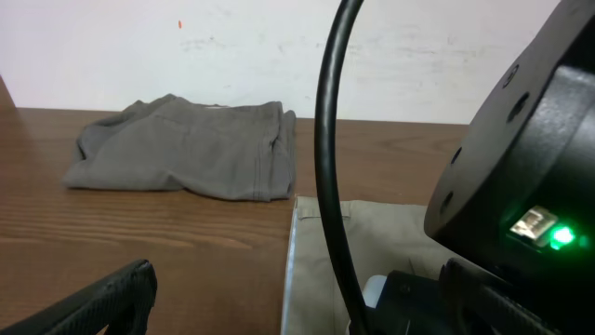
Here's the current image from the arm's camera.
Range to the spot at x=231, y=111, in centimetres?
53.9

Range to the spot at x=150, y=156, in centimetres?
39.7

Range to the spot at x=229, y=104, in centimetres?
58.9

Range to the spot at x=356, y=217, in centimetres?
36.7

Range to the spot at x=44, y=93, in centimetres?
57.6

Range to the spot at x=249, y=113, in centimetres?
52.7

